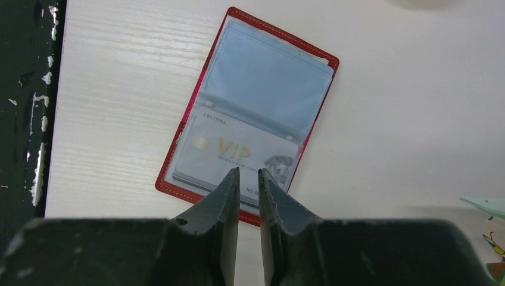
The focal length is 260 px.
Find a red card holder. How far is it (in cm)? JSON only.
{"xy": [262, 78], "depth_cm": 20.5}
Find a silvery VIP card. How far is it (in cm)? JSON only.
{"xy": [238, 149], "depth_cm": 20.3}
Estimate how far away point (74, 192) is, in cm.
19.6
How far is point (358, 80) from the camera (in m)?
0.228
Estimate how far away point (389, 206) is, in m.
0.237
